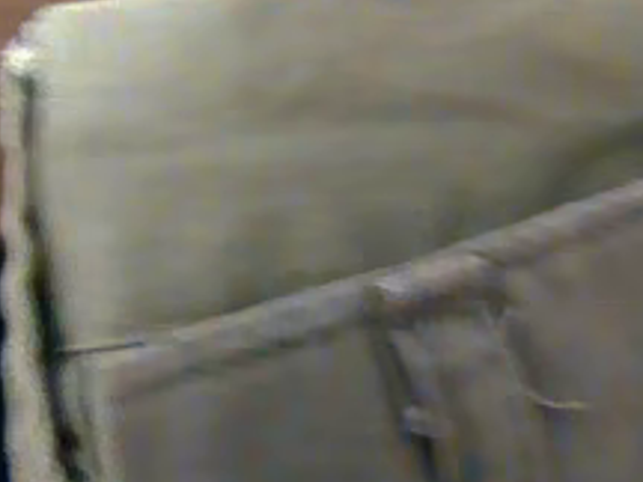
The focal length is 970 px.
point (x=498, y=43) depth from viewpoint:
4.0 inches
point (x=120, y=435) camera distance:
3.5 inches
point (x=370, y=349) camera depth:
3.4 inches
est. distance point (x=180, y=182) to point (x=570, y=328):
1.6 inches
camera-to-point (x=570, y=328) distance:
3.5 inches
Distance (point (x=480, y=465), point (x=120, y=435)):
1.2 inches
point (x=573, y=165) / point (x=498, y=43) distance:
0.6 inches
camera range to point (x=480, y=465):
3.4 inches
